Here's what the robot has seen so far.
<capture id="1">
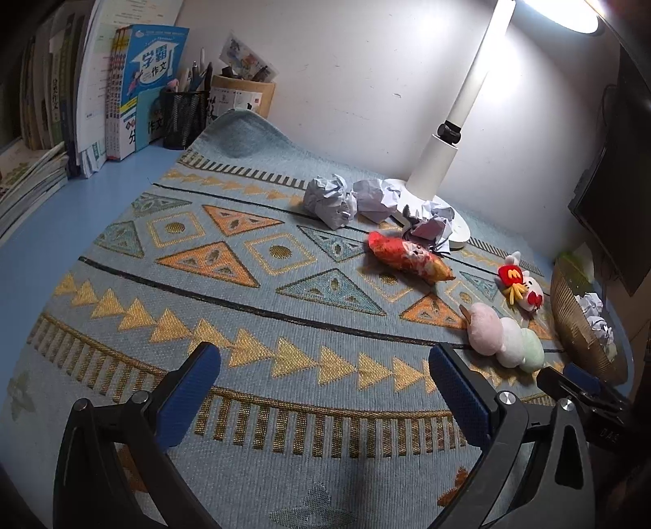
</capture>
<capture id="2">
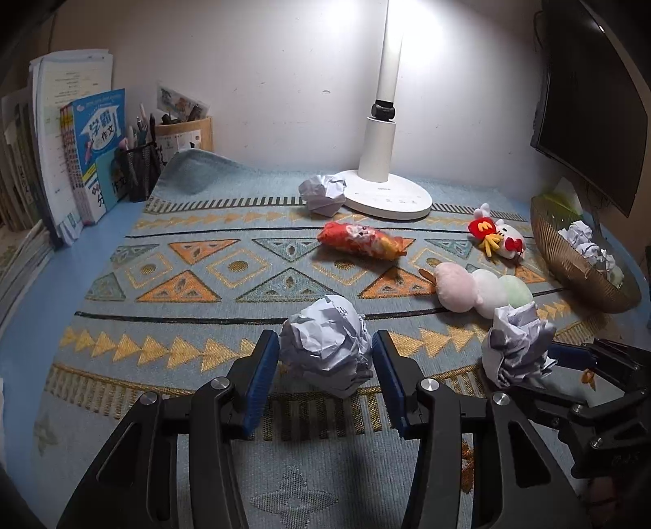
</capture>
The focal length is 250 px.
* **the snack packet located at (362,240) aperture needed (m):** 0.027
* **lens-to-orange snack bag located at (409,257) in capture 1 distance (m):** 0.212
